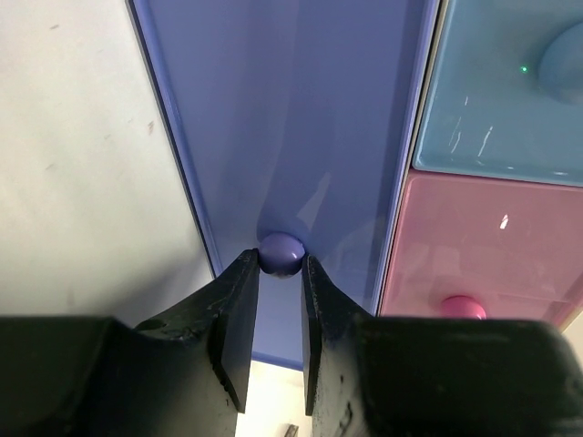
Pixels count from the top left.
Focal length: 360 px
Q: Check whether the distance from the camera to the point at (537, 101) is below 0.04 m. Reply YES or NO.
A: NO
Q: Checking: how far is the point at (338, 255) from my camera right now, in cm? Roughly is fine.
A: roughly 15 cm
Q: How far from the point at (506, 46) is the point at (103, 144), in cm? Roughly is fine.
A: roughly 11 cm
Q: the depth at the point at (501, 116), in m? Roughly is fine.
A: roughly 0.11 m
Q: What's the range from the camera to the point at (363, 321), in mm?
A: roughly 35 mm
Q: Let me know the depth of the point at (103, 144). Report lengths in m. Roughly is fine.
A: roughly 0.08 m
